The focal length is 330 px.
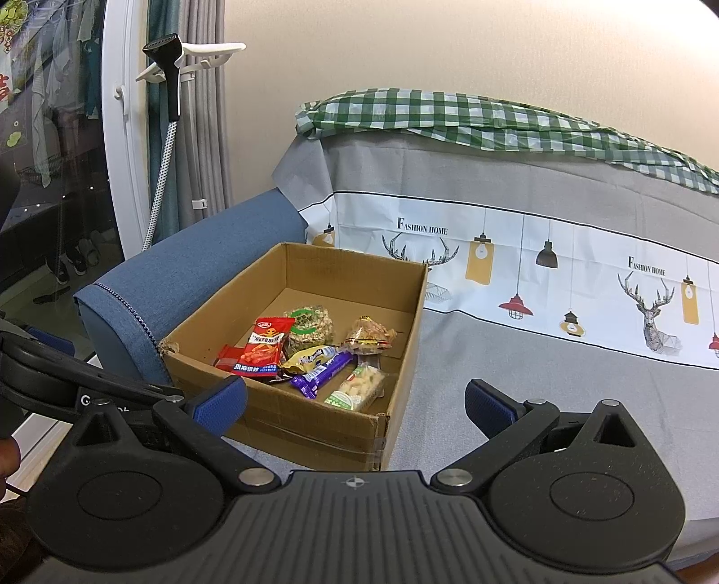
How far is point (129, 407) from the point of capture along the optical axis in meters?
0.120

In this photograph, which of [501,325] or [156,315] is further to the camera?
[501,325]

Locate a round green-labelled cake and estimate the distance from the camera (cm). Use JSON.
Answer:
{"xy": [310, 326], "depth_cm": 52.4}

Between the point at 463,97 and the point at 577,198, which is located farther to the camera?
the point at 463,97

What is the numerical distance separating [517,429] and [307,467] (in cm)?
35.1

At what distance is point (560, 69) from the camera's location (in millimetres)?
644

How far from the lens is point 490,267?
2.428 feet

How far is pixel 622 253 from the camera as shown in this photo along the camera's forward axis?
626 millimetres

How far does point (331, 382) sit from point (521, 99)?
2.871 ft

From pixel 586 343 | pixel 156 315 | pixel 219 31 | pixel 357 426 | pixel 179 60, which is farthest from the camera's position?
pixel 219 31

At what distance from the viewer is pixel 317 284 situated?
0.641 meters

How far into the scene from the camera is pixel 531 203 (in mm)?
706

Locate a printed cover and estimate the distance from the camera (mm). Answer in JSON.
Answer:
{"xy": [562, 270], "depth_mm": 678}

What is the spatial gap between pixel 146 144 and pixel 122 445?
122.3 cm

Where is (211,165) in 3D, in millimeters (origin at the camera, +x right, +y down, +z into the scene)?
(-504, -469, 1028)

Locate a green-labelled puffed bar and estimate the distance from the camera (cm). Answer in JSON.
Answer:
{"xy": [357, 389], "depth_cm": 40.4}

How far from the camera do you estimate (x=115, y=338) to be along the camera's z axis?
13.73 inches

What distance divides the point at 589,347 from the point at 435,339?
33.4 cm

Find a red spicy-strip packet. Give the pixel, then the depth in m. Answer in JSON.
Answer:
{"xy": [263, 346], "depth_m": 0.464}

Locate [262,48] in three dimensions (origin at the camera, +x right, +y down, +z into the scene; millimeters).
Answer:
(-319, -858, 876)

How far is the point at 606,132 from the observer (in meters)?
0.602

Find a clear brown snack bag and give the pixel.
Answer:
(369, 337)

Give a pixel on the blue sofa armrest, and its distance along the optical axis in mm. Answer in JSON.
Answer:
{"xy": [180, 279], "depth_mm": 455}
